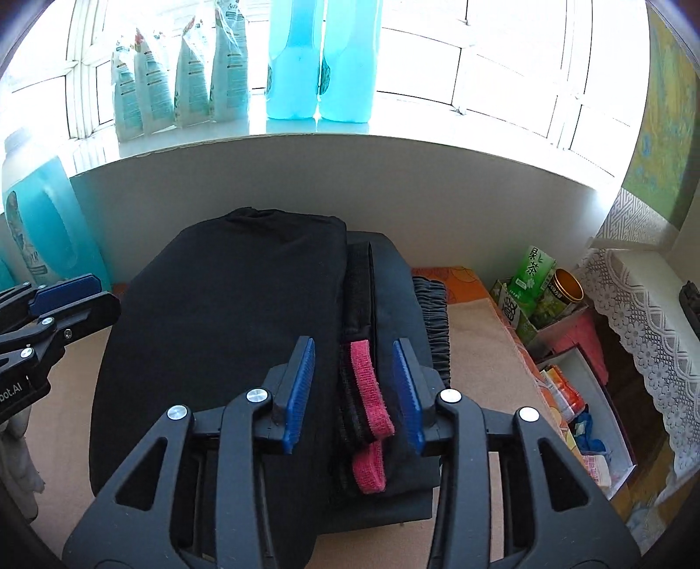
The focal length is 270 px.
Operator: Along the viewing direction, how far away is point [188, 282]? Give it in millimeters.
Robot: 183 millimeters
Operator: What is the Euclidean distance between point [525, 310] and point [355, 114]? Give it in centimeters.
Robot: 39.6 centimeters
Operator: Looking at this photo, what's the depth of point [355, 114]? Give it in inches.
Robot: 12.3 inches
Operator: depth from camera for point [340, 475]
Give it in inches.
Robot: 4.6 inches
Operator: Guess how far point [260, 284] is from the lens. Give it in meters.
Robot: 0.188 meters
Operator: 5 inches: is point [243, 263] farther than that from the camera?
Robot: Yes
